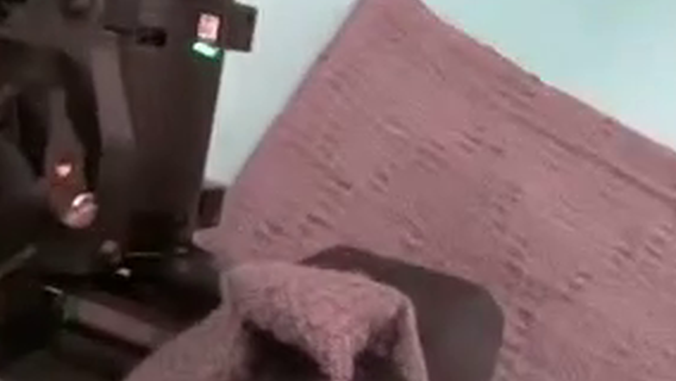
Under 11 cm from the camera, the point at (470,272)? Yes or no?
no
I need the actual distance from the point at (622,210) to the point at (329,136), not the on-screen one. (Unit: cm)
Straight line: 10.7 cm.
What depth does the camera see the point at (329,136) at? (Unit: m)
It's roughly 0.280 m from the lens.
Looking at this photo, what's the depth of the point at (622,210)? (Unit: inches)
It's about 11.3 in away.
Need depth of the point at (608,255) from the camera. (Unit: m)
Depth: 0.275 m.
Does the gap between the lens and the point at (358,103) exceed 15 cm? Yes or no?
yes
